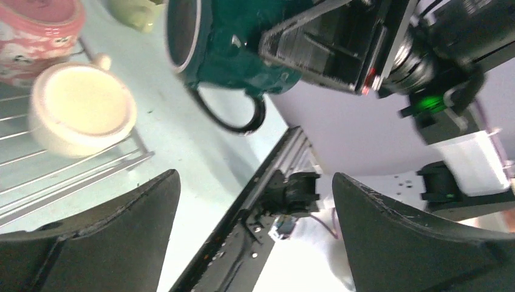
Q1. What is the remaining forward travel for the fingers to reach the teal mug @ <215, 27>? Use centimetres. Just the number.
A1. 7.3

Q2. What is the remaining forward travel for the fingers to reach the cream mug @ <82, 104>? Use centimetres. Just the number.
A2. 13.9

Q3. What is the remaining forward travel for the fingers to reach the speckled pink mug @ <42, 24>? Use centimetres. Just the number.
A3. 17.1

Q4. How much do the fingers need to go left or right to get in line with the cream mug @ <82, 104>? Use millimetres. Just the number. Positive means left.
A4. +194

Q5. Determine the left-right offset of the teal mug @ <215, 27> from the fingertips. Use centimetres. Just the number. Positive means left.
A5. +2.4

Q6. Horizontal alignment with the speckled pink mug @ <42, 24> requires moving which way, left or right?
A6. left

